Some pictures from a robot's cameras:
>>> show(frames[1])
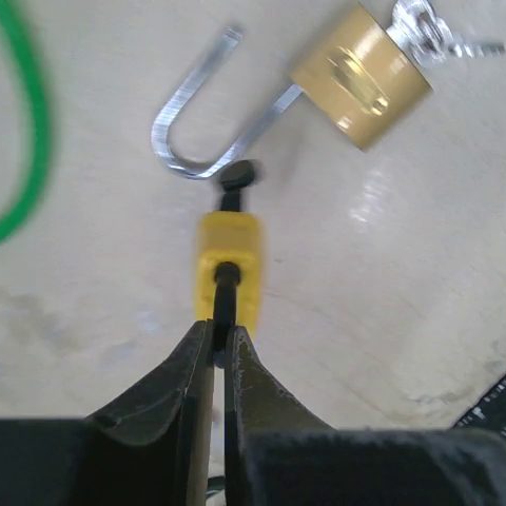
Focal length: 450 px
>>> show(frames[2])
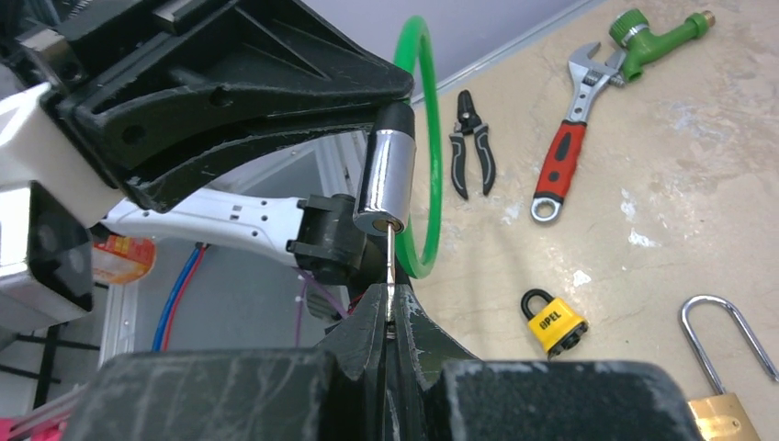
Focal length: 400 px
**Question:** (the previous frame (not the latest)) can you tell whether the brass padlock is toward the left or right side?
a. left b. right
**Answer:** b

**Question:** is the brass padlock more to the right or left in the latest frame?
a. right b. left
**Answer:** a

